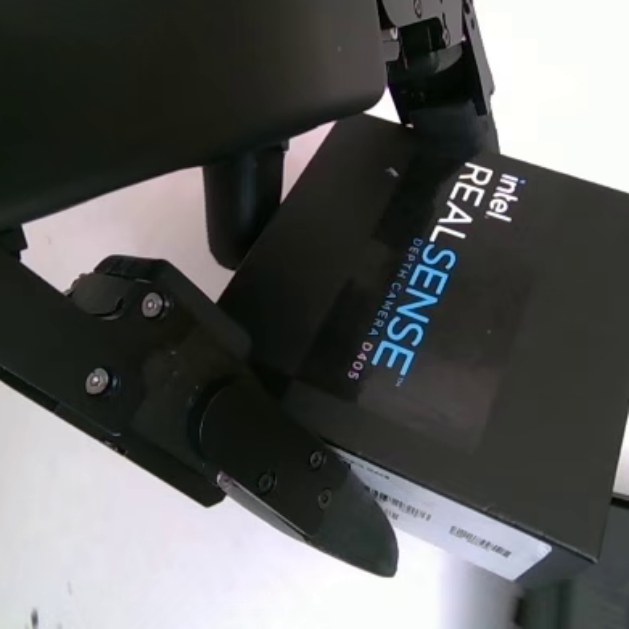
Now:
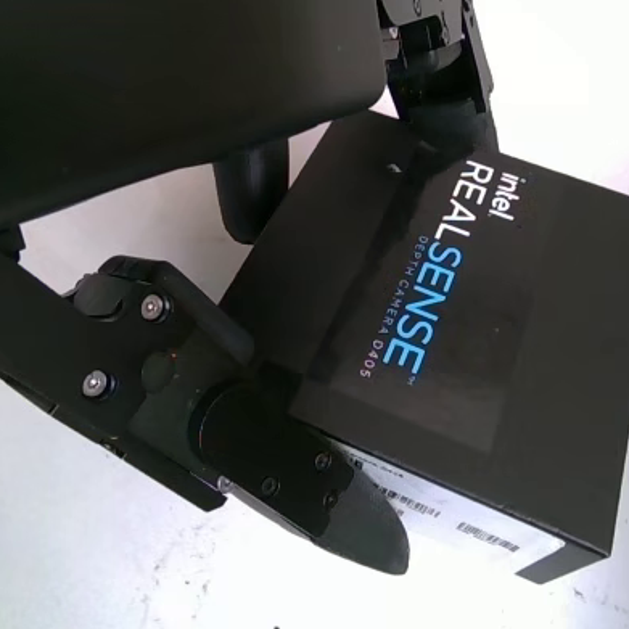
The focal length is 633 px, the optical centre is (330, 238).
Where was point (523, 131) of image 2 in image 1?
out of view
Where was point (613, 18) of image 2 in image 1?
out of view
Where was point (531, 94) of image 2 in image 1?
out of view
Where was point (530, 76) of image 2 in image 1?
out of view
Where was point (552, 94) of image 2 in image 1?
out of view
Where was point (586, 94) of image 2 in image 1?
out of view
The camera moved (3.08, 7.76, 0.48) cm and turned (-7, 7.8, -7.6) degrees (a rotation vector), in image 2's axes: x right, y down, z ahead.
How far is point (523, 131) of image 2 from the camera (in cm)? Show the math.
In image 1: out of view, so can't triangulate
Estimated depth ≈ 23.8 cm
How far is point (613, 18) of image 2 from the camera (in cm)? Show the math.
In image 1: out of view, so can't triangulate
Estimated depth ≈ 25.7 cm
